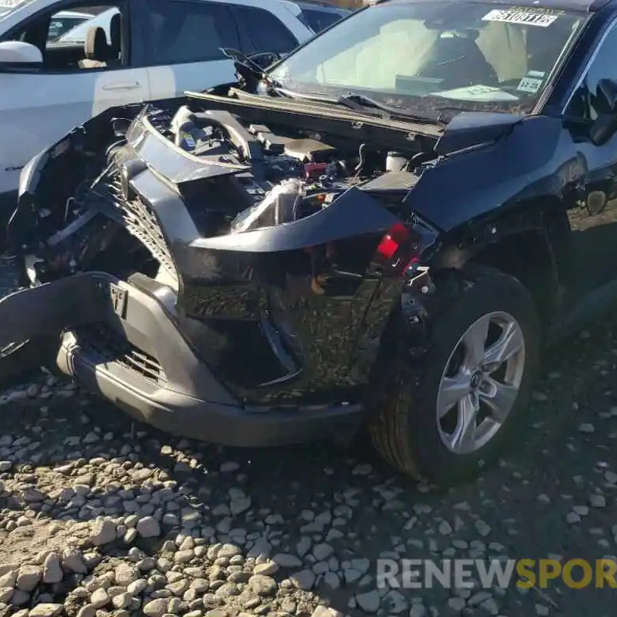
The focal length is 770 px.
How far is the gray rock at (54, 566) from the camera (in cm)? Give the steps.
Edges: (54, 552), (52, 584)
Actual size ≈ 10.0 cm
Apparent size = √((54 − 52)² + (584 − 552)²) = 32 px
Distance from the camera = focal length × actual size ÷ apparent size = 770 × 10.0 ÷ 32 = 240.6 cm
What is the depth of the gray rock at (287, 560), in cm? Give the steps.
Edges: (272, 559), (301, 561)
Actual size ≈ 9.6 cm
Apparent size = √((301 − 272)² + (561 − 559)²) = 29 px
Distance from the camera = focal length × actual size ÷ apparent size = 770 × 9.6 ÷ 29 = 254.9 cm
